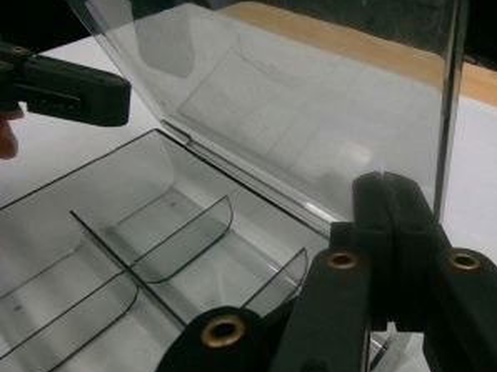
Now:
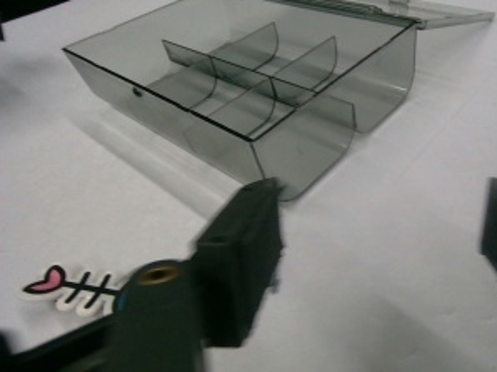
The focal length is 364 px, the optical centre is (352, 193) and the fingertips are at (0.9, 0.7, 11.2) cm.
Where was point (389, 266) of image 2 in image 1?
out of view
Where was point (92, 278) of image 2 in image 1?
out of view
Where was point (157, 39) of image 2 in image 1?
[63, 210]
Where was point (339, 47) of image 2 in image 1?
[310, 262]
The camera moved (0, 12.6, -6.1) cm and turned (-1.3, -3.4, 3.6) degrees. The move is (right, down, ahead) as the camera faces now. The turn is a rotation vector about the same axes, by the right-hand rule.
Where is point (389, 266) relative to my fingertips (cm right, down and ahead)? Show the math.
Match in image 1: out of view, so can't triangulate
Estimated depth ≈ 14.6 cm
Right of the camera = (x - centre x) × depth / focal length = (389 - 352) × 14.6 / 364 = 1.5 cm
Down from the camera = (y - centre y) × depth / focal length = (266 - 193) × 14.6 / 364 = 2.9 cm
Offset = (right, down, depth) - fingertips = (1.5, 2.9, 14.6) - (0.9, 0.7, 11.2) = (0.6, 2.2, 3.4) cm
Between the fingers? no
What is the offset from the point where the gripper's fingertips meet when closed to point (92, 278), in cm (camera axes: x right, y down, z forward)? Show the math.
Match in image 1: out of view, so can't triangulate
Estimated depth ≈ 14.7 cm
Right of the camera = (x - centre x) × depth / focal length = (92 - 352) × 14.7 / 364 = -10.5 cm
Down from the camera = (y - centre y) × depth / focal length = (278 - 193) × 14.7 / 364 = 3.4 cm
Offset = (right, down, depth) - fingertips = (-10.5, 3.4, 14.7) - (0.9, 0.7, 11.2) = (-11.4, 2.7, 3.5) cm
Between the fingers? no
